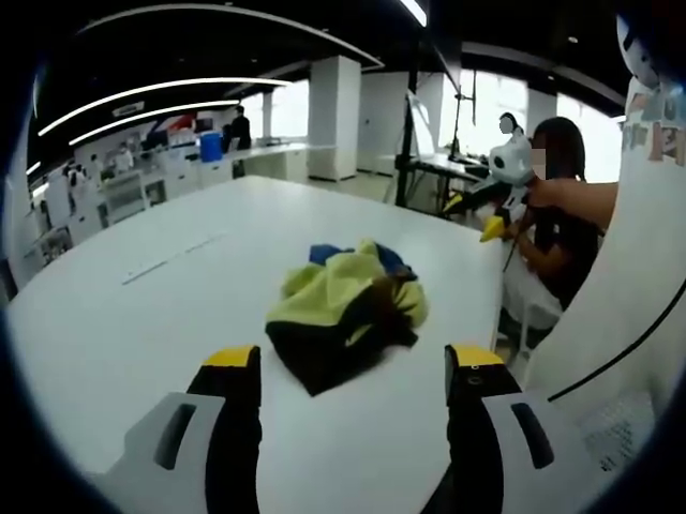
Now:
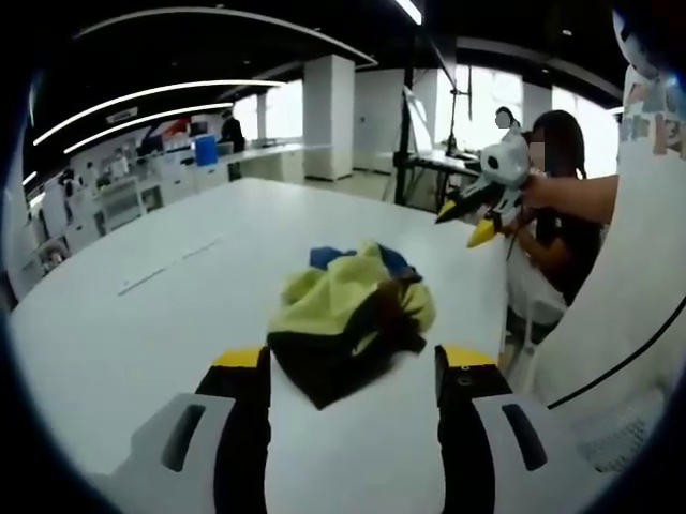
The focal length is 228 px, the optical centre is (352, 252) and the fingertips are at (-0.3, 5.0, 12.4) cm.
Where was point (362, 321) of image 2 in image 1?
[356, 314]
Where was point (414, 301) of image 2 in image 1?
[407, 298]
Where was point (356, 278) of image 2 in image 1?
[352, 274]
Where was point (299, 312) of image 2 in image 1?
[297, 304]
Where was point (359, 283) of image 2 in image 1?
[355, 278]
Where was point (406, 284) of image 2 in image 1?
[401, 281]
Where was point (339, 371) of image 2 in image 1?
[332, 360]
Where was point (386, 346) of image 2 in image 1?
[379, 339]
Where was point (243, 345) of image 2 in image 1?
[237, 342]
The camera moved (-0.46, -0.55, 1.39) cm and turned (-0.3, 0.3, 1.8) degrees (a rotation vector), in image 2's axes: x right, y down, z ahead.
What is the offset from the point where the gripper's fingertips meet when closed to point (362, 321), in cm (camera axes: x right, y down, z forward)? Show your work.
Match in image 1: (356, 314)
Lens distortion: small
Corrected for the turn = (356, 314) rotated by (0.3, -0.3, -1.8) degrees = (357, 313)
Disparity in y = 313 − 321 = -8 px, too small to triangulate
Depth by eye ≈ 22.5 cm
Right of the camera ≈ 1.1 cm
Down from the camera ≈ 7.0 cm
From the fingertips = (right, down, depth) − fingertips = (1.1, 7.0, 22.5) − (-0.3, 5.0, 12.4) = (1.4, 2.0, 10.1) cm
If I closed now, would that point be between the fingertips? no
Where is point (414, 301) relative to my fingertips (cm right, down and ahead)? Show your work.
Match in image 1: (407, 298)
Lens distortion: small
Corrected for the turn = (407, 298) rotated by (0.3, -0.3, -1.8) degrees = (407, 295)
Disparity in x = 407 − 414 = -7 px, too small to triangulate
Depth by eye ≈ 27.9 cm
Right of the camera ≈ 7.9 cm
Down from the camera ≈ 6.2 cm
From the fingertips = (right, down, depth) − fingertips = (7.9, 6.2, 27.9) − (-0.3, 5.0, 12.4) = (8.2, 1.2, 15.5) cm
If I closed now, would that point be between the fingertips? no
